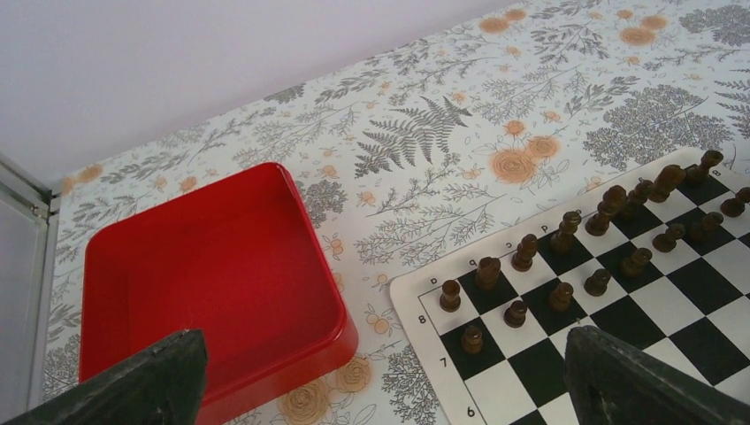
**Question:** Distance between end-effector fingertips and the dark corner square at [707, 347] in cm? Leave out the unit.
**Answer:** 30.0

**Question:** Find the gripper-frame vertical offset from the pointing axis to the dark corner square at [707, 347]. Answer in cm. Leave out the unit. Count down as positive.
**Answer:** 13.1

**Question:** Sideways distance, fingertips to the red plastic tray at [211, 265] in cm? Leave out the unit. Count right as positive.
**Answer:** -16.2

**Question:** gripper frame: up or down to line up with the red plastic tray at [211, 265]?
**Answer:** down

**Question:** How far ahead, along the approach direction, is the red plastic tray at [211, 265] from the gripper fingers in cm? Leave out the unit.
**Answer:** 23.4

